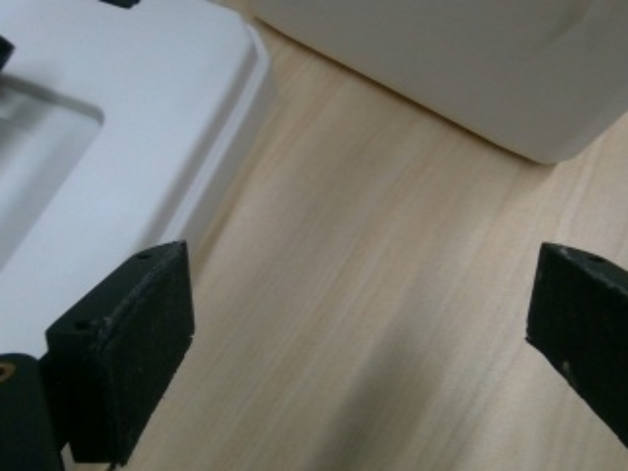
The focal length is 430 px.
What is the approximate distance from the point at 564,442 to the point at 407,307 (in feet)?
0.216

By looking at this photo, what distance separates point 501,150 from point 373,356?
10.0 centimetres

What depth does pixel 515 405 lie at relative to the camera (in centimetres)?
14.0

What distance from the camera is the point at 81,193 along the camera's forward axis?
138 millimetres

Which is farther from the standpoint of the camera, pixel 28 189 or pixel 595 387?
pixel 28 189

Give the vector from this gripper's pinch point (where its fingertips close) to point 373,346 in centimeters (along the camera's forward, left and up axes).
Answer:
(3.4, -0.8, -3.1)

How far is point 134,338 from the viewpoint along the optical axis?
7.1 centimetres

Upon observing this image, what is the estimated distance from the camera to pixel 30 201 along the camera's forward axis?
0.472 feet

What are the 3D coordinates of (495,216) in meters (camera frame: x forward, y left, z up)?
(0.164, -0.071, 0.007)

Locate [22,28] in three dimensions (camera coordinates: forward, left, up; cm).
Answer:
(16.4, 11.1, 7.9)

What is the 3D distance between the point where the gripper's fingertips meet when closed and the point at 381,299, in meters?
0.044

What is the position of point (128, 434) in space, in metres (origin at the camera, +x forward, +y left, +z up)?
(0.069, 0.030, -0.032)

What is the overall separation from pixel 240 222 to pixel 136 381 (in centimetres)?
9.6

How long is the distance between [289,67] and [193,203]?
3.32 inches

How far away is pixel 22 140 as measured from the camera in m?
0.151

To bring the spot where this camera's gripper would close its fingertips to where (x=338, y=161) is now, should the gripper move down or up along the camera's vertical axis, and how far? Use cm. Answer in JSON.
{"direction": "up", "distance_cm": 3.7}

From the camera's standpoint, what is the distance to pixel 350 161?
17.3 centimetres

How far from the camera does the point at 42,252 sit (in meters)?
0.131

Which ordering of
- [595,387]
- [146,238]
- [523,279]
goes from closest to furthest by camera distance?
[595,387], [146,238], [523,279]

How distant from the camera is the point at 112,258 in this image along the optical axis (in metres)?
0.130

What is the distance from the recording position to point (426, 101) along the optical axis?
174 mm

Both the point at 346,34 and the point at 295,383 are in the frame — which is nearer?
the point at 295,383

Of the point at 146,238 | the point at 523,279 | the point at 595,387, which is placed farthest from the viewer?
the point at 523,279

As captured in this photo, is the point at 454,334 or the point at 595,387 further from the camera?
the point at 454,334

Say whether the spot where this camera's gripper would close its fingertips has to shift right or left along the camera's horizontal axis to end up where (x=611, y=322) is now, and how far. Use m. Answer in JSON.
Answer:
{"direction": "right", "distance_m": 0.041}

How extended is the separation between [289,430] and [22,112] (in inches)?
5.72
